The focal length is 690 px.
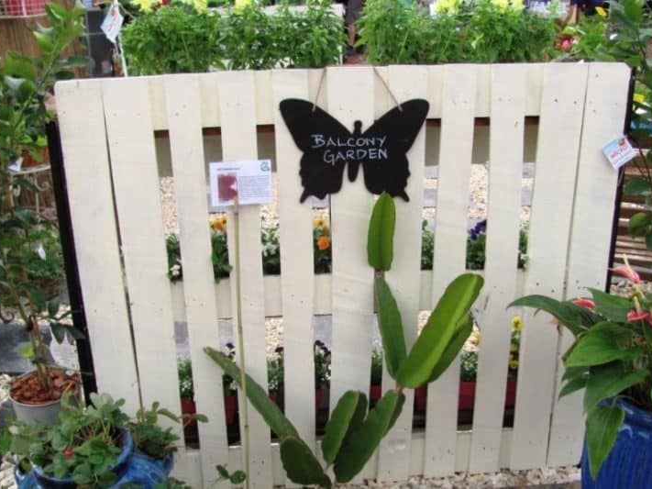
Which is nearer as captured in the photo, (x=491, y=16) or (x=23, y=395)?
(x=491, y=16)

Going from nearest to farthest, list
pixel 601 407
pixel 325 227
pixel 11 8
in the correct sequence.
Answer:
1. pixel 601 407
2. pixel 325 227
3. pixel 11 8

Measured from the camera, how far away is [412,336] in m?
2.33

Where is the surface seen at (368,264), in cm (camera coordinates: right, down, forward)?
(14, 7, 224)

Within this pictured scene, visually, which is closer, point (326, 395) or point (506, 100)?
point (506, 100)

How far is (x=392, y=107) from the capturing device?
2.09 m

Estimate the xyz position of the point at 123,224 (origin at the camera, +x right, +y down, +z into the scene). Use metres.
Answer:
(-0.63, -0.06, 2.14)

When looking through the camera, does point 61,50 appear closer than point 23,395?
Yes

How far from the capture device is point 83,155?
206 centimetres

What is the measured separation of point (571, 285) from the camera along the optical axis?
2341 mm

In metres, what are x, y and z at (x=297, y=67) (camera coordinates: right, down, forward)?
(-0.09, -0.55, 2.15)

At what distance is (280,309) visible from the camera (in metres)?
2.28

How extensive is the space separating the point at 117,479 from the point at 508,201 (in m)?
1.45

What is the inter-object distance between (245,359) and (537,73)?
1.31m

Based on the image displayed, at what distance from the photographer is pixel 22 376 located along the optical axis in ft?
8.77

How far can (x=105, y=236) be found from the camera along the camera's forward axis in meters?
2.15

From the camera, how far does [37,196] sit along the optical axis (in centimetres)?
434

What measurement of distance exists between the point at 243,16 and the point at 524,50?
0.92 metres

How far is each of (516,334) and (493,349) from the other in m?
0.34

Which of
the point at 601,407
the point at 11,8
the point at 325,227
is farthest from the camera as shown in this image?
the point at 11,8

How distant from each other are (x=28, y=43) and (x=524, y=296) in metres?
4.83

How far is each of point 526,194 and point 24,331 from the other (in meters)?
3.67

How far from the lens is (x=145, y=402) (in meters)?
2.37
